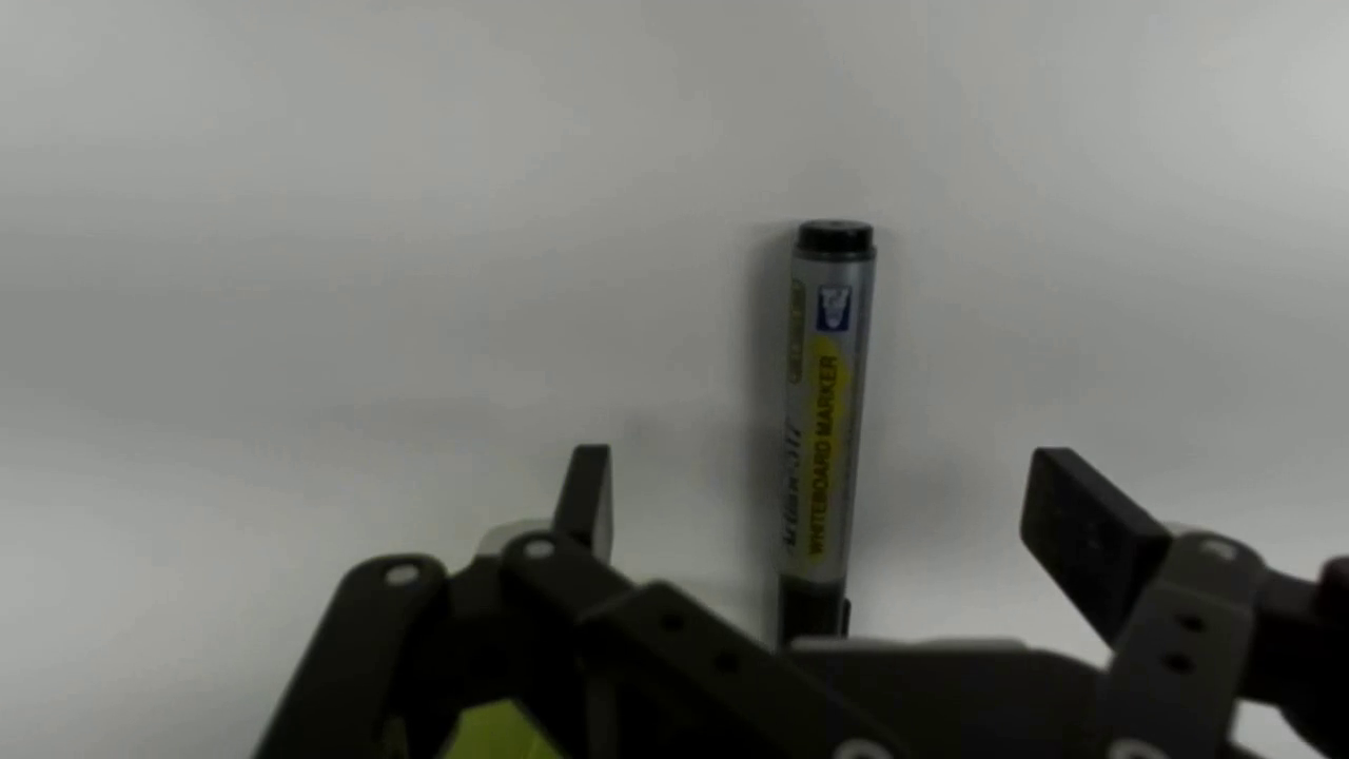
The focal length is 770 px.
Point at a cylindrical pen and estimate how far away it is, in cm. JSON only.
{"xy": [827, 422], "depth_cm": 18.4}
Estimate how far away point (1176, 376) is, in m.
0.20
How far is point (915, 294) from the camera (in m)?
0.19
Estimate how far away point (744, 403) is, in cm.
20.0
